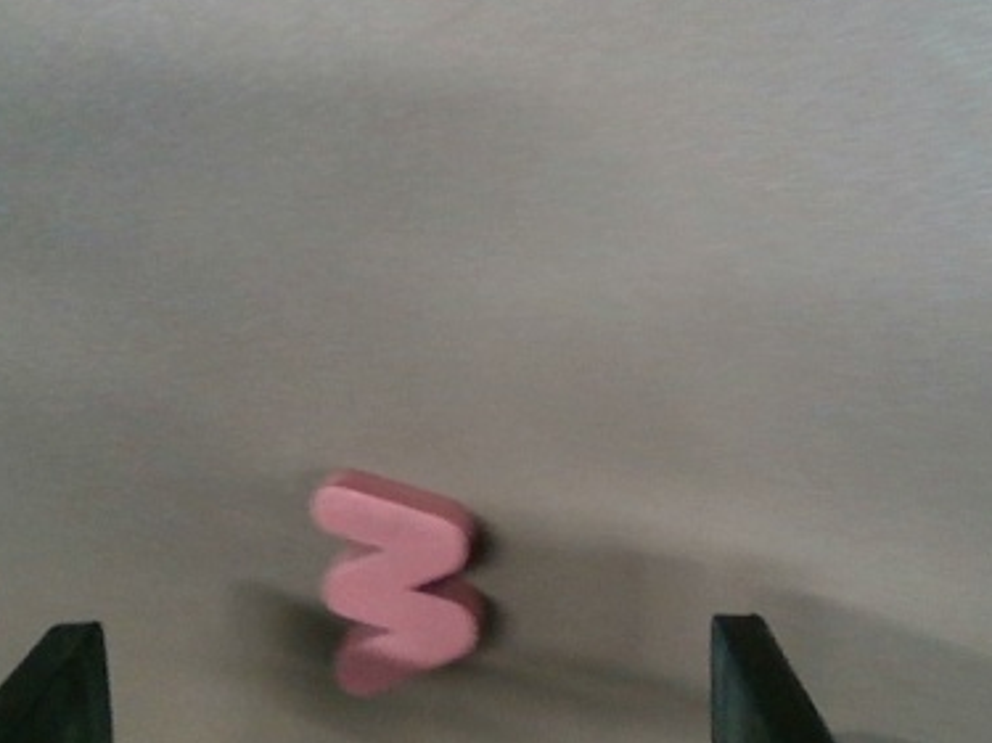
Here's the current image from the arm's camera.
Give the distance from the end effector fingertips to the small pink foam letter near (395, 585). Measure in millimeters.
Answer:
about 8 mm
